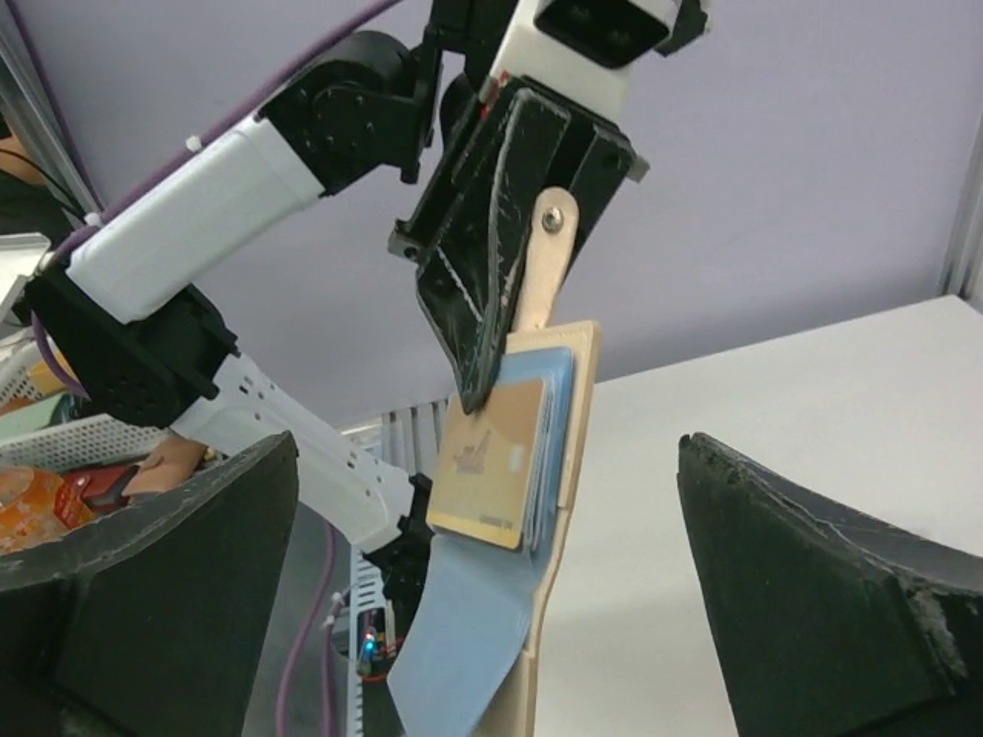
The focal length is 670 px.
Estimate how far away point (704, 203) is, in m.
0.794
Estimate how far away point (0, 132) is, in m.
0.499
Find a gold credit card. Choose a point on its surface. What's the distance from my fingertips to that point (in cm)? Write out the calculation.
Where the fingertips would meet: at (485, 445), depth ≈ 15.0 cm
Gold credit card: at (493, 436), depth ≈ 23.5 cm
Ahead = object depth - fingertip depth = 23.5 - 15.0 = 8.5 cm
Right of the fingertips ≈ 0.2 cm
Down from the fingertips ≈ 0.6 cm
Straight-line distance = √(ahead² + right² + down²) = √(8.5² + 0.2² + 0.6²) = 8.5 cm
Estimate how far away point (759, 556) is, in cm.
10.4
